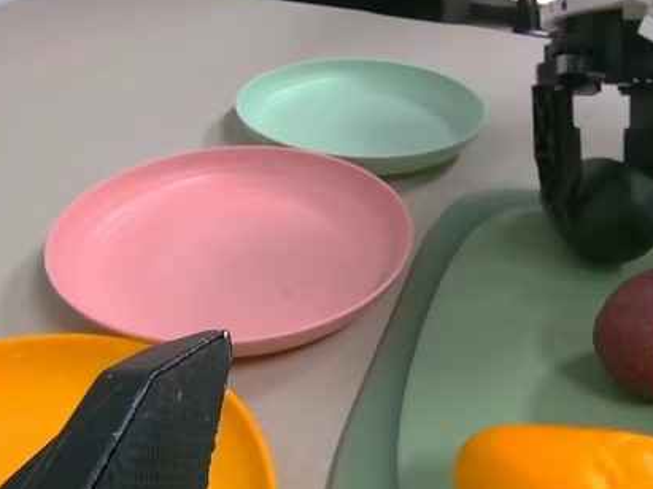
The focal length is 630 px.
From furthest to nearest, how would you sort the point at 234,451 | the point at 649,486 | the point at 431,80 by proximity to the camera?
the point at 431,80
the point at 234,451
the point at 649,486

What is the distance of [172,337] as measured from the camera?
0.965 ft

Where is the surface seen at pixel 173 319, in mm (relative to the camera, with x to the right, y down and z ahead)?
(-72, 37, 307)

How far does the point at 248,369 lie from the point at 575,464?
0.157m

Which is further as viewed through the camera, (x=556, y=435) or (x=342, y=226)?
(x=342, y=226)

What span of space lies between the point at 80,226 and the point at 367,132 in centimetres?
23.1

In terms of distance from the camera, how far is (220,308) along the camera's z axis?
0.315 m

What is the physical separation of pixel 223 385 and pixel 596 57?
0.273 m

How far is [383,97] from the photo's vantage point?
22.06 inches

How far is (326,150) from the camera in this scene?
47.1 cm

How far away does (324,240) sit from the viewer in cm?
36.5

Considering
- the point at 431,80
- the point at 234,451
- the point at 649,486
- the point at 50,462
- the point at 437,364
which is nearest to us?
the point at 50,462

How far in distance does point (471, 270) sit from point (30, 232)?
0.256 m

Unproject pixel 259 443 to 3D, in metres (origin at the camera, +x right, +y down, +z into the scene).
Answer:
(-0.023, 0.071, 0.221)

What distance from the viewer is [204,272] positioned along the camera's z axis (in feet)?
1.120

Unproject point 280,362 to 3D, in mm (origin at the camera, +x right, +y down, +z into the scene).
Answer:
(-21, 54, 287)

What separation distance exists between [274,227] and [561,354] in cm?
18.0

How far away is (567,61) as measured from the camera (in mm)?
307

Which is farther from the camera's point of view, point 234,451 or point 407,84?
point 407,84

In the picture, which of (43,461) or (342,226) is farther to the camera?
(342,226)

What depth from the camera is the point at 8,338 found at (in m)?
0.307

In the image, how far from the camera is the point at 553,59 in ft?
1.035

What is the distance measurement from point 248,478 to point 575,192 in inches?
9.06
